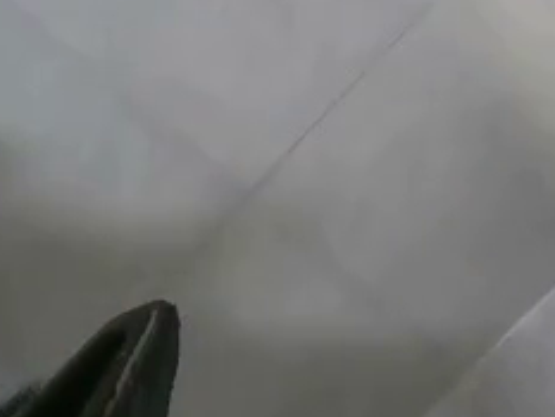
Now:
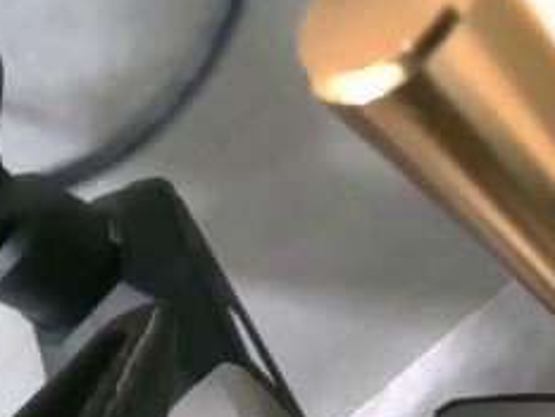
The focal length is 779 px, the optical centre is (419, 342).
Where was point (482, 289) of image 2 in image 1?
out of view
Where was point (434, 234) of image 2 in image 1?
[344, 384]
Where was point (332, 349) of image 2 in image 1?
out of view
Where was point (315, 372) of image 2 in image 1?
out of view
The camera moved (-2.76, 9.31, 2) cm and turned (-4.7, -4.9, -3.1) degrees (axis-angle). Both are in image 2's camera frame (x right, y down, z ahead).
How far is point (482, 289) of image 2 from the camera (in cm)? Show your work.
Match in image 1: out of view, so can't triangulate
Depth: about 96.8 cm
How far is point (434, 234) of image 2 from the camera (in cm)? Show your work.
Match in image 1: (344, 384)
Lens distortion: small
With the camera's turn undone = (344, 384) rotated by (4.7, 4.9, 3.1) degrees = (410, 318)
Shift in y = 318 - 234 = 84 px
Pixels from centre = 318 - 342 = -24 px
Depth = (focal length * move down - pixels from centre * move ahead) / shift = (779 * 9.31 - (-24) * 2) / 84 = (7252.49 - (-48)) / 84 = 7300.49 / 84 = 86.9 cm
